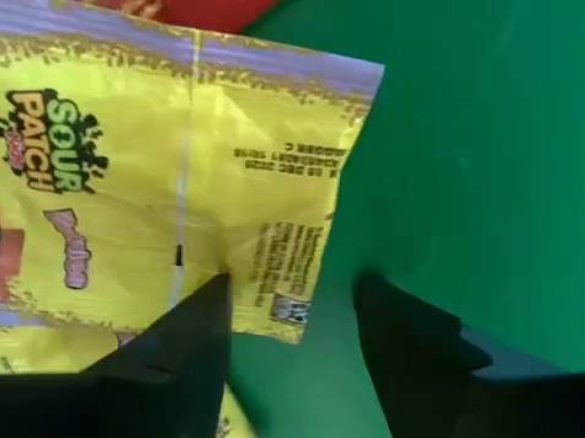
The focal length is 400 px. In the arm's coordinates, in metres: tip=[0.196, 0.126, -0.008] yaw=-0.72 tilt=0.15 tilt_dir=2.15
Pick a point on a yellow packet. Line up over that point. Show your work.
Yellow packet: pixel (170, 171)
Going straight down, the gripper lands at: (302, 289)
Gap right in the image ≈ -0.030 m
Gap up in the image ≈ 0.035 m
Image right, in the arm's axes = (cos(yaw), sin(yaw)) = (cos(-0.72), sin(-0.72)) = (0.752, -0.659)
Image up, in the arm's axes = (-sin(yaw), cos(yaw)) = (0.659, 0.752)
Move = gap right · image right + gap up · image up = -0.030 · (0.752, -0.659) + 0.035 · (0.659, 0.752) = (0.001, 0.046) m
Goal = tip + move = (0.196, 0.126) + (0.001, 0.046) = (0.197, 0.172) m
Length of the move = √(0.001² + 0.046²) = 0.046 m
Already lined up (within 0.02 m)? 0.046 ≥ 0.02, so no
